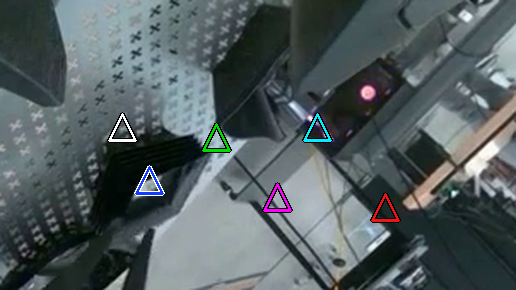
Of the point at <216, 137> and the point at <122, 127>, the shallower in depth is the point at <122, 127>.
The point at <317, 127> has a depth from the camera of 2.5 meters.
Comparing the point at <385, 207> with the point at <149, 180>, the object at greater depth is the point at <385, 207>.
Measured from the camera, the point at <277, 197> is 3.5 meters away.
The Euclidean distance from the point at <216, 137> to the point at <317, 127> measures 2.1 meters.
